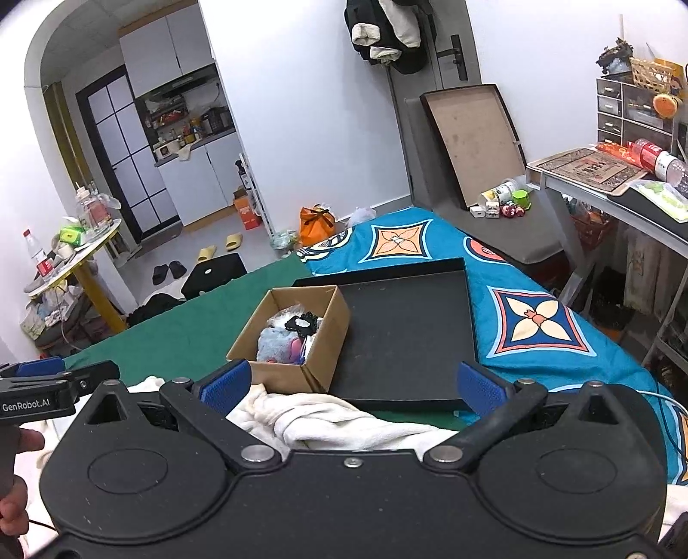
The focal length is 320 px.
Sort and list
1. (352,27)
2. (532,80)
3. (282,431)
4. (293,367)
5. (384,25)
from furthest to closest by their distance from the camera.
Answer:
(352,27) > (384,25) > (532,80) > (293,367) > (282,431)

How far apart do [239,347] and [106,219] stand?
104.5 cm

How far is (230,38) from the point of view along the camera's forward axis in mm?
1196

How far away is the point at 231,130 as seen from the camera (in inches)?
97.32

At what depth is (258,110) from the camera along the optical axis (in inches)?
57.70

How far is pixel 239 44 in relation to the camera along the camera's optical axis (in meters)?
1.23

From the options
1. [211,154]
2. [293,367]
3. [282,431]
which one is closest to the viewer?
[282,431]

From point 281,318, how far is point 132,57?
3.00 meters

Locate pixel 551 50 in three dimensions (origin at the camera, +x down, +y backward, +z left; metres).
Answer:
(-0.720, -0.641, -0.611)

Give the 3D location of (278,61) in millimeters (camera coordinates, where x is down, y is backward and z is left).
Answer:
(-1167, -1355, 390)

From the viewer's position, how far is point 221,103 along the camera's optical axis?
258.6 centimetres

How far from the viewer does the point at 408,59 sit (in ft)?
3.95

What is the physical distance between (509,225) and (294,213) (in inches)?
50.52

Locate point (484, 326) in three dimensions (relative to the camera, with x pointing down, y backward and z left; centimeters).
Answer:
(7.7, -54.4, -23.8)

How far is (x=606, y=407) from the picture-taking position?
6.4cm

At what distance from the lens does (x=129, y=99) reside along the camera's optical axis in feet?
7.34

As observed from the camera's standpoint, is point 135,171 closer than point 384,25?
No

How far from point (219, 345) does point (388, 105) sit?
164.7 cm

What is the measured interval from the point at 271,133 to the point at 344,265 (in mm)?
1132

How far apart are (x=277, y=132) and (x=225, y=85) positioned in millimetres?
402

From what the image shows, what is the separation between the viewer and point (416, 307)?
0.64 m

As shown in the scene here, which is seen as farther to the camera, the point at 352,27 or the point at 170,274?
the point at 170,274

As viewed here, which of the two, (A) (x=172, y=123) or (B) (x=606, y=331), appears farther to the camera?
(A) (x=172, y=123)
